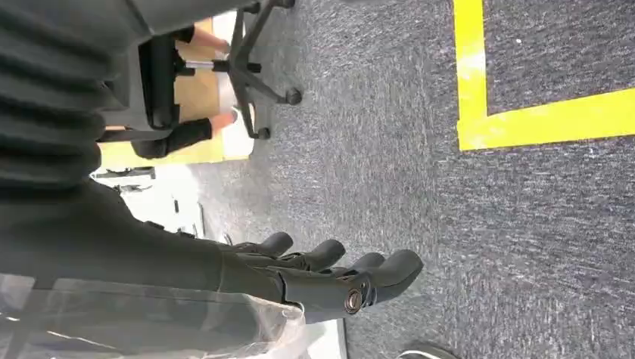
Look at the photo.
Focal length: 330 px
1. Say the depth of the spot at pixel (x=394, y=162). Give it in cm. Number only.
76.3
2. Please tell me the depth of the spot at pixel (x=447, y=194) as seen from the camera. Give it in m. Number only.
0.646
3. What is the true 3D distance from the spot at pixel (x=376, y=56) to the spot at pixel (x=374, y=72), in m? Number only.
0.038
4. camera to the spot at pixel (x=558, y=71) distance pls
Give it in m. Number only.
0.469
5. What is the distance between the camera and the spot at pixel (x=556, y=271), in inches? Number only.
19.4
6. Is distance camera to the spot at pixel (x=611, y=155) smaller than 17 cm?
no
